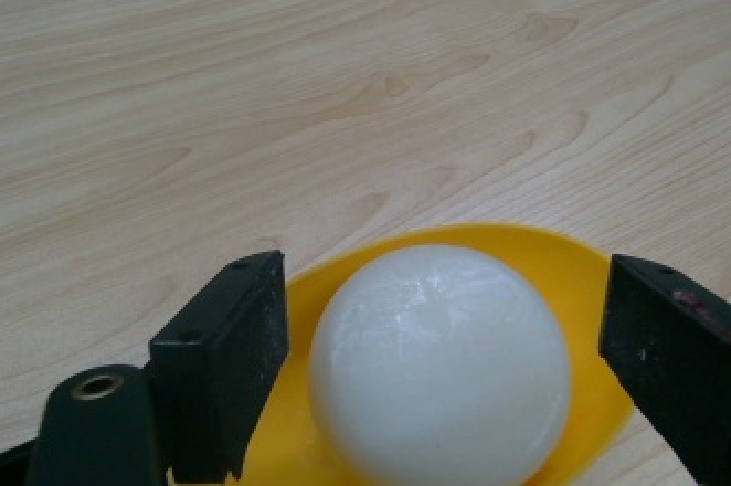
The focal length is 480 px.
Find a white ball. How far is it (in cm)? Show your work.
Location: (440, 363)
Edges: (310, 377), (568, 377)
Apparent size = 568 - 310 = 258 px
True size ~ 6.2 cm
Depth = focal length * true size / apparent size = 480 * 6.2 / 258 = 11.5 cm
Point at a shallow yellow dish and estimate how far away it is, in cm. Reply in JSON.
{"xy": [294, 484], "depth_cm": 12.4}
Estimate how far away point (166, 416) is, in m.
0.066
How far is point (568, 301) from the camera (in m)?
0.146
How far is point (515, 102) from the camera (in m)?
0.245
